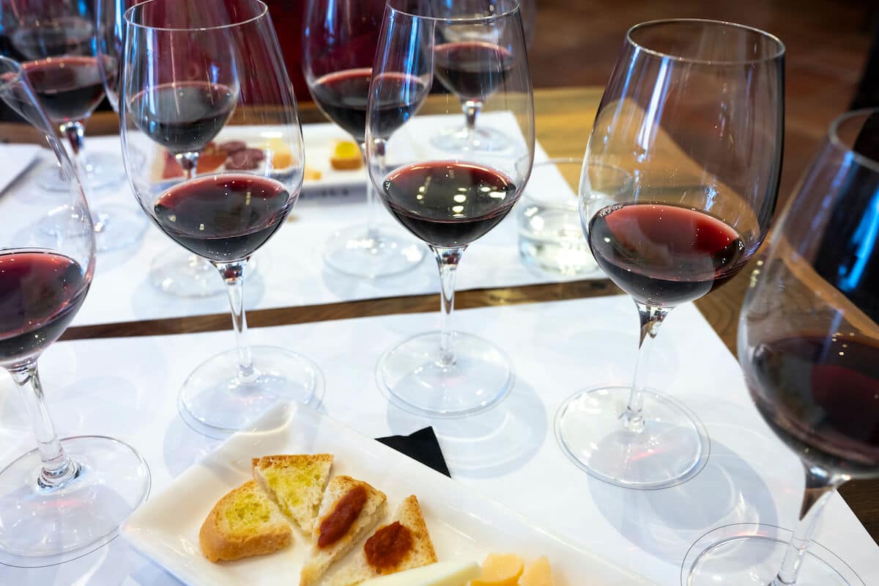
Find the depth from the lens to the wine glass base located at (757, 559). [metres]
0.457m, roughly.
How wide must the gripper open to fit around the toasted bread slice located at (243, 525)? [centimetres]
About 3.7cm.
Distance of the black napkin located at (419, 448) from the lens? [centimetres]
I'd say 50.6cm.
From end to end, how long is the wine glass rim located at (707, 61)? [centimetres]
6.7cm.
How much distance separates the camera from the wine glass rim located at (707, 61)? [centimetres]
Estimated at 46.6cm.
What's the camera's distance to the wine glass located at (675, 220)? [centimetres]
It's roughly 47.8cm from the lens.
